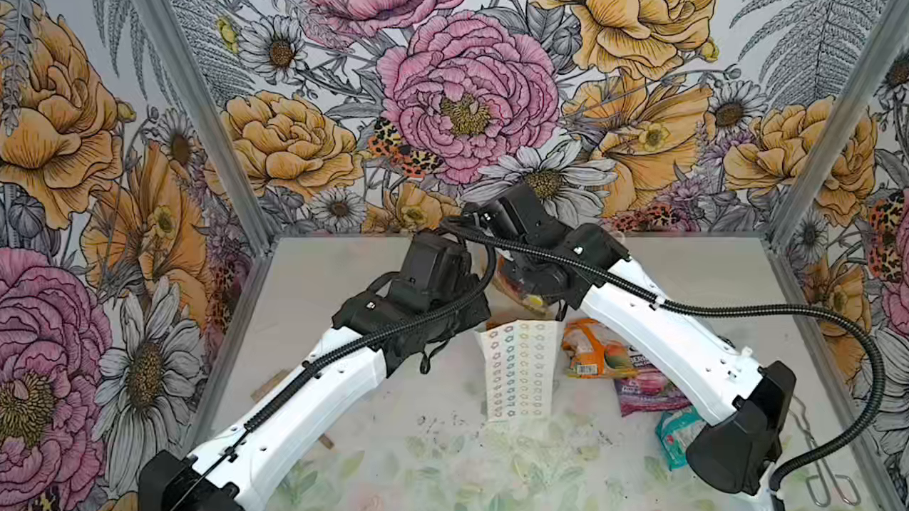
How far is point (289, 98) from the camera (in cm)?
101.2
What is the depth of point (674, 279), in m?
1.174
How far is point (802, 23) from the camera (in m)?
0.917
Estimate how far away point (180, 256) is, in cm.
96.0
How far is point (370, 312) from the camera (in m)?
0.557
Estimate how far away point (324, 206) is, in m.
1.213
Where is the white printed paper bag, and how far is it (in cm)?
(519, 355), 81.4 cm
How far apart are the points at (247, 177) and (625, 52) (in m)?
0.801
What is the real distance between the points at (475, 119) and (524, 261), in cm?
52.4
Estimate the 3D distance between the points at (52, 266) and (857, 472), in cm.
122.5
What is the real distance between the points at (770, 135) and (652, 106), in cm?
25.8
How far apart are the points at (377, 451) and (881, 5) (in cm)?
111.7
